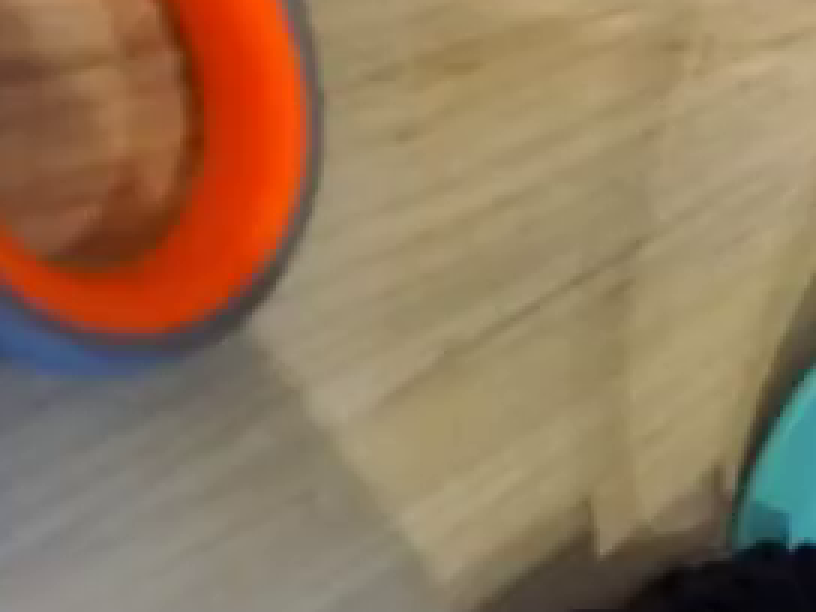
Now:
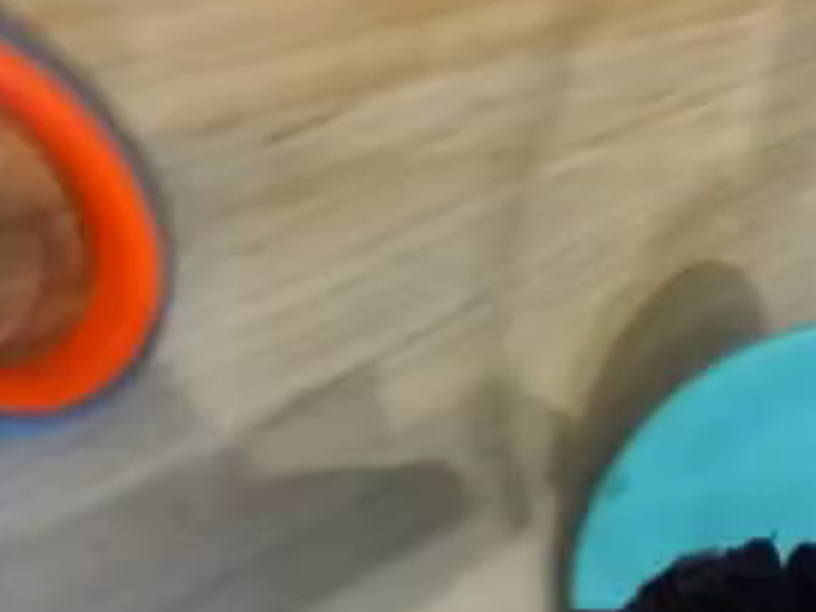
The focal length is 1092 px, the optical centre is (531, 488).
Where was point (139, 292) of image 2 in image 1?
[280, 159]
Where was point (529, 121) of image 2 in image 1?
[714, 4]
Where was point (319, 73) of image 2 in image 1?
out of view
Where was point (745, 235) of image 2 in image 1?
out of view
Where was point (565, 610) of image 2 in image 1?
out of view
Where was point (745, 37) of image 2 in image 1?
out of view
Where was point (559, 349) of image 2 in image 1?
[728, 308]
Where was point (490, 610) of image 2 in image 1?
out of view
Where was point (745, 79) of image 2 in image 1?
out of view
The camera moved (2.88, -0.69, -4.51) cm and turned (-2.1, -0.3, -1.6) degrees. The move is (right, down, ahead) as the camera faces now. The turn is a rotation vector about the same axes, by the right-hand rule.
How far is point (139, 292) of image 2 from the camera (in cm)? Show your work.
Match in image 1: (280, 159)
Lens distortion: small
Without the rotation = (280, 159) rotated by (2.1, 0.3, 1.6) degrees = (293, 108)
Parallax in y = 108 − 292 = -184 px
Pixels from centre = 108 − 488 = -380 px
Depth = (focal length × move down − pixels from centre × move ahead) ÷ parallax = (1092 × (-0.69) − (-380) × (-4.51)) ÷ (-184) = (-753.48 − 1713.8) ÷ (-184) = -2467.28 ÷ (-184) = 13.4 cm
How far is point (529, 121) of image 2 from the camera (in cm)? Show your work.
Match in image 1: (714, 4)
Lens distortion: small
Without the rotation = (714, 4) rotated by (2.1, 0.3, 1.6) degrees = (737, -40)
Parallax in x = 737 − 529 = 208 px
Pixels from centre = 737 − 531 = 206 px
Depth = (focal length × move right − pixels from centre × move ahead) ÷ parallax = (1092 × 2.88 − 206 × (-4.51)) ÷ 208 = (3144.96 − (-929.06)) ÷ 208 = 4074.02 ÷ 208 = 19.6 cm
